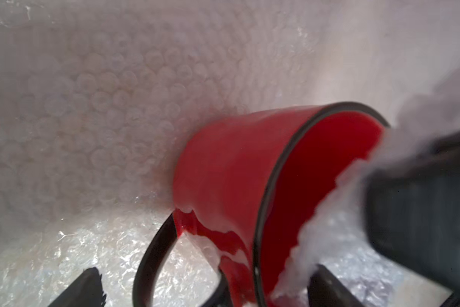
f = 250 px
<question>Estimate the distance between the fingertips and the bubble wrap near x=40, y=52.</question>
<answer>121 mm</answer>
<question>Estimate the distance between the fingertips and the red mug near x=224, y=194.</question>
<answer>34 mm</answer>
